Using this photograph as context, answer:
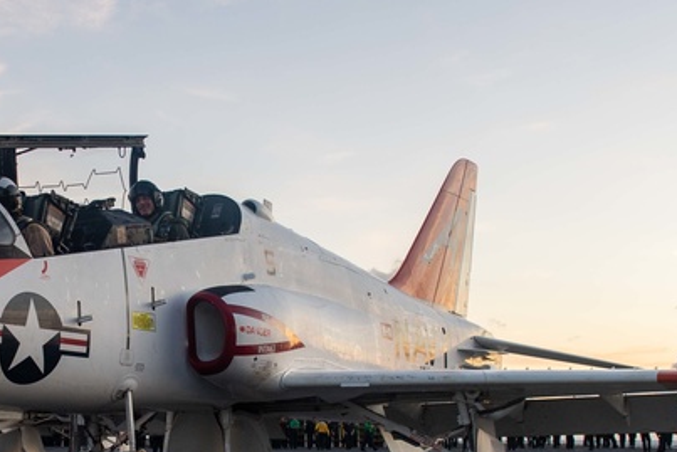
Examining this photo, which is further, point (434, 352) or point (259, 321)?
point (434, 352)

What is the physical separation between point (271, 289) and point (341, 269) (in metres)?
2.23

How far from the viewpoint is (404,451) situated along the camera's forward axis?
48.0ft

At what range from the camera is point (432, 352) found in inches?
568

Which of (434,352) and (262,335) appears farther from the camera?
(434,352)

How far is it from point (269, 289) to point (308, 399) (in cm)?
118

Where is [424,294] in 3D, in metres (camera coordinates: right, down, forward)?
(1.38, 1.19, 17.40)

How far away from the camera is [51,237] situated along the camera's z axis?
8579mm

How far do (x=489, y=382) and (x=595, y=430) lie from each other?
2.13 m

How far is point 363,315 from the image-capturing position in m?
12.4

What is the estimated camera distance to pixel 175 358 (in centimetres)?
940

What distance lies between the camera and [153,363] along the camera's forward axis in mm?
9161

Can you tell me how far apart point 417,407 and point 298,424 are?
46022mm

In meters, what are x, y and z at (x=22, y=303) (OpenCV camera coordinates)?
(-2.49, 0.61, 7.67)

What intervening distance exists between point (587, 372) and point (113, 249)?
4.62 m

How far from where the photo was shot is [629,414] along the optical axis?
11.5m

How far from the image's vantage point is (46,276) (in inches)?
316

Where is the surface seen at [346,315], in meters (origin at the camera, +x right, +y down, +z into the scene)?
(0.08, 1.05, 11.83)

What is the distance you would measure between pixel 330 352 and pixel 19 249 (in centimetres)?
409

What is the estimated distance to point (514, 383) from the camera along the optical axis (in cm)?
965
